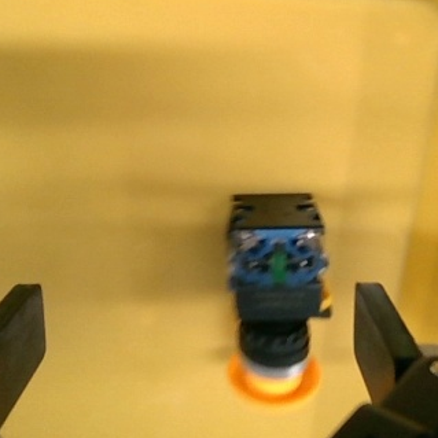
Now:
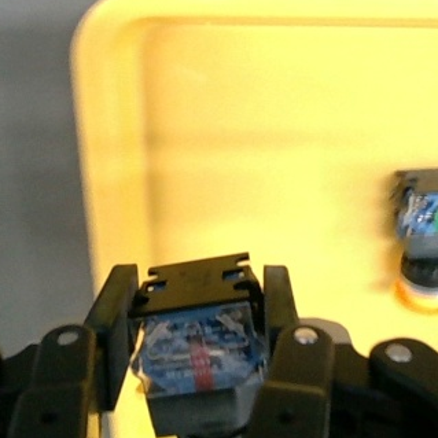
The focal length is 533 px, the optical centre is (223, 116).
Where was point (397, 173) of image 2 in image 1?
[235, 198]
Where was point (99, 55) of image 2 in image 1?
out of view
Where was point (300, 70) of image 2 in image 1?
[84, 45]
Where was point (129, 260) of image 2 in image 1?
out of view
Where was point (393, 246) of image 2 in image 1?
[235, 301]
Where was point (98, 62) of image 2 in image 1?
out of view
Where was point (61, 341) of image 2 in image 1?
on the gripper
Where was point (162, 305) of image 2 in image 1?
moved
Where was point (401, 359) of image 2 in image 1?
on the gripper
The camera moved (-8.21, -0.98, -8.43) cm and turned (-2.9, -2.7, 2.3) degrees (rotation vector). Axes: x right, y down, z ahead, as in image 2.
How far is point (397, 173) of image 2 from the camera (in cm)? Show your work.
Match in image 1: (235, 198)
Lens distortion: small
Corrected for the turn = (235, 198) rotated by (2.9, 2.7, -2.3) degrees = (263, 170)
Parallax in x = 263 - 397 = -134 px
Pixels from centre = 263 - 223 = 40 px
Depth = (focal length * move right - pixels from centre * move ahead) / parallax = (533 * (-8.21) - 40 * (-8.43)) / (-134) = (-4375.93 - (-337.2)) / (-134) = -4038.73 / (-134) = 30.1 cm
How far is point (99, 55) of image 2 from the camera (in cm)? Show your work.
Match in image 1: out of view, so can't triangulate
Estimated depth ≈ 24.8 cm
